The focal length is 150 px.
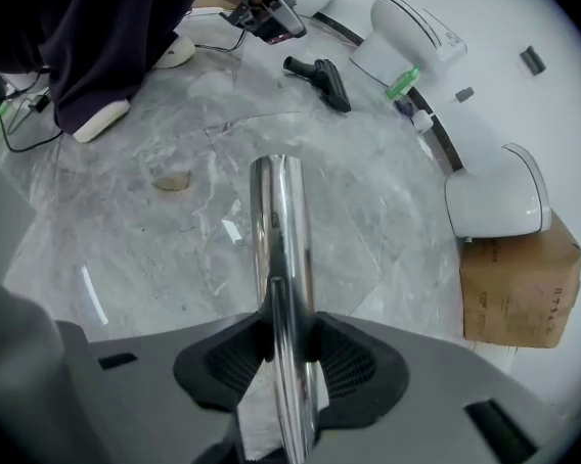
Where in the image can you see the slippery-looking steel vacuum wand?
(278,229)

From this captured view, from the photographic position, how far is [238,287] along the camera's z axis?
19.4cm

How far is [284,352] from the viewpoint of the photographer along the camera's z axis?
0.078 m

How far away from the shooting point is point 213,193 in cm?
20.4

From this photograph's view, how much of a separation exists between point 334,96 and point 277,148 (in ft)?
0.766

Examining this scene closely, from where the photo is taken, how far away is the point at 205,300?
0.175 metres

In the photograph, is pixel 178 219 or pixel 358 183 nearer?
pixel 178 219

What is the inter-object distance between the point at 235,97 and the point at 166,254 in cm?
31.7

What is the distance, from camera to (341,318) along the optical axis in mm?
89

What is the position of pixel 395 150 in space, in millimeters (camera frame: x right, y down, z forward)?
(351, -275, 427)

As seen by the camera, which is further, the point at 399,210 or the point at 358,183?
the point at 399,210

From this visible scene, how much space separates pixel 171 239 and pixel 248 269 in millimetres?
111

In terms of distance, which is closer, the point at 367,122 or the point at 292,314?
the point at 292,314

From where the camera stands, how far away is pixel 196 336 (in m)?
0.059

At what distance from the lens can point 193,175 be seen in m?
0.198

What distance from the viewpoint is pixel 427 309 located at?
0.352 meters

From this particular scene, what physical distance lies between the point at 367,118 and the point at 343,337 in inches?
23.27

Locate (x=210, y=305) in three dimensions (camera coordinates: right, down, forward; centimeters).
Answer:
(-10.4, 9.5, 17.6)
